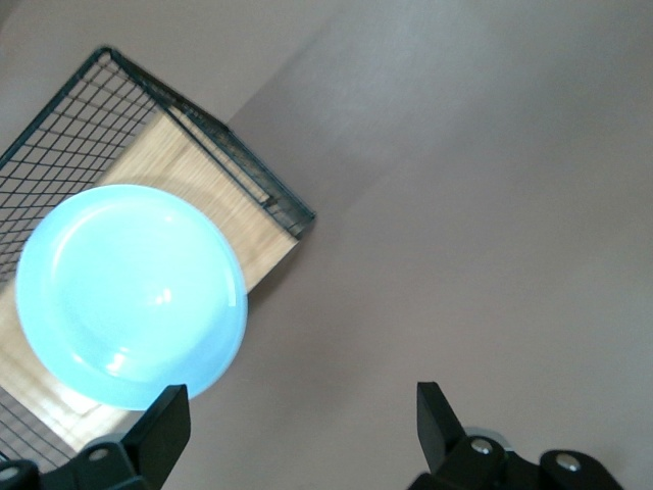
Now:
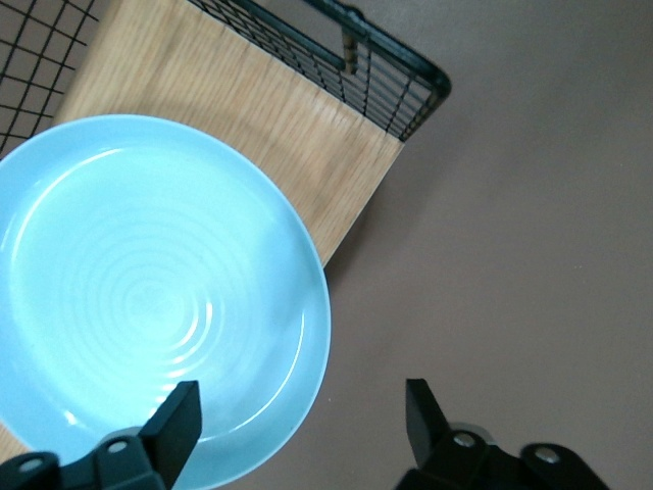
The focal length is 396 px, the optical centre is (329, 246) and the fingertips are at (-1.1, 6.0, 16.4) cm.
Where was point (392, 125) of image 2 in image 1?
[291, 230]
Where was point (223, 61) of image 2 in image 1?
[212, 165]
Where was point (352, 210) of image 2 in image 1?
[270, 263]
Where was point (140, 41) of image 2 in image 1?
[167, 142]
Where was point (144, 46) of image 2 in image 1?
[168, 145]
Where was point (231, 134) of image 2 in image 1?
[208, 206]
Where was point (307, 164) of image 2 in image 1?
[250, 232]
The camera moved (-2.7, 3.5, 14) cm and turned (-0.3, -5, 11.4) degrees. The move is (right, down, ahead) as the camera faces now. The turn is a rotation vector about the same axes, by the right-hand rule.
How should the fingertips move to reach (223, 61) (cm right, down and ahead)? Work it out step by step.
Match in image 1: (212, 165)
Lens distortion: small
Without the rotation = (212, 165) rotated by (0.3, 5, -11.4) degrees = (235, 186)
Shift in y = 186 − 61 = 125 px
Pixels from centre = 186 − 246 = -60 px
Depth = (focal length × move down − pixels from centre × move ahead) ÷ shift = (396 × 3.5 − (-60) × 14) ÷ 125 = (1386 − (-840)) ÷ 125 = 2226 ÷ 125 = 17.8 cm
Right of the camera = (x − centre x) × depth ÷ focal length = (223 − 329) × 17.8 ÷ 396 = -4.8 cm
Down from the camera = (y − centre y) × depth ÷ focal length = (61 − 246) × 17.8 ÷ 396 = -8.3 cm
From the fingertips = (right, down, depth) − fingertips = (-4.8, -8.3, 17.8) − (-1.1, 6.0, 16.4) = (-3.7, -14.3, 1.4) cm
Would closing now pinch that exact spot? no
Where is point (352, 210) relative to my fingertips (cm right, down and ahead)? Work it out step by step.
Match in image 1: (270, 263)
Lens distortion: small
Without the rotation = (270, 263) rotated by (0.3, 5, -11.4) degrees = (309, 269)
Shift in y = 269 − 210 = 59 px
Pixels from centre = 269 − 246 = 23 px
Depth = (focal length × move down − pixels from centre × move ahead) ÷ shift = (396 × 3.5 − 23 × 14) ÷ 59 = (1386 − 322) ÷ 59 = 1064 ÷ 59 = 18.0 cm
Right of the camera = (x − centre x) × depth ÷ focal length = (352 − 329) × 18.0 ÷ 396 = 1.0 cm
Down from the camera = (y − centre y) × depth ÷ focal length = (210 − 246) × 18.0 ÷ 396 = -1.6 cm
From the fingertips = (right, down, depth) − fingertips = (1.0, -1.6, 18.0) − (-1.1, 6.0, 16.4) = (2.1, -7.6, 1.6) cm
Would closing now pinch that exact spot? no
